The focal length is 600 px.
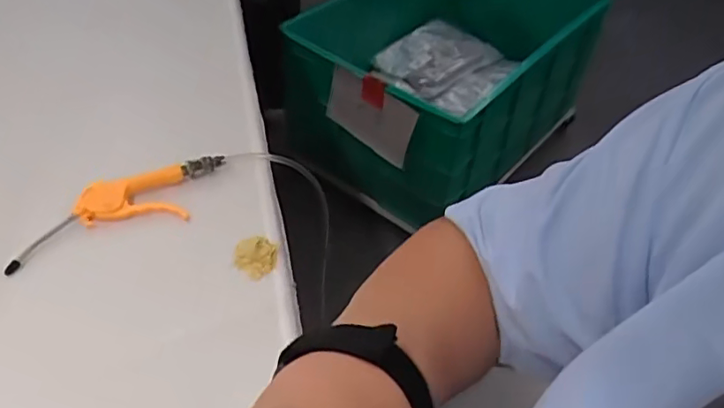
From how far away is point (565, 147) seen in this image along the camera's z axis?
7.373ft

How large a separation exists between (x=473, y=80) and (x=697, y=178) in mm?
2017

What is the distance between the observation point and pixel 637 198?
0.251 metres

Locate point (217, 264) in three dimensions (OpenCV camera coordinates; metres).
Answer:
(-0.171, 0.072, 0.707)

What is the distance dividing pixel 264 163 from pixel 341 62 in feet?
2.602

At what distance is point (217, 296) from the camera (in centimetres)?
68.1

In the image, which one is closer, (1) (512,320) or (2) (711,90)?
(2) (711,90)

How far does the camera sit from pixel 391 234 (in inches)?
66.98

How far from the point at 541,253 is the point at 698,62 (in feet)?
8.647

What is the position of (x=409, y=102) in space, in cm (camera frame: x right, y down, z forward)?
(11.8, -25.6, 149.7)

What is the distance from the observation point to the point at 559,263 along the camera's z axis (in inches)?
11.07

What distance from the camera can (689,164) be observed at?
231mm

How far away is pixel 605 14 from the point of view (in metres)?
1.906

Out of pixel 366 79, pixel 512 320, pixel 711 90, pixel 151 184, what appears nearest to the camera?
pixel 711 90

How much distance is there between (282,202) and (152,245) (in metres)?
0.227

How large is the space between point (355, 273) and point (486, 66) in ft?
4.899

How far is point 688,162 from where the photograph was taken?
0.231 meters

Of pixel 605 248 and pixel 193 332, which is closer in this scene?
pixel 605 248

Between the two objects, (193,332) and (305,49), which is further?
(305,49)

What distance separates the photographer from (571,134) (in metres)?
2.237

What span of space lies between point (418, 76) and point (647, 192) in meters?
1.878

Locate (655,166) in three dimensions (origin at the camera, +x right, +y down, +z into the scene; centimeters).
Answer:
(12.0, -1.5, 24.5)

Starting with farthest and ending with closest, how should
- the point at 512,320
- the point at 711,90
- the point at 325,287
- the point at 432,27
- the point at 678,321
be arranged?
1. the point at 432,27
2. the point at 325,287
3. the point at 512,320
4. the point at 711,90
5. the point at 678,321
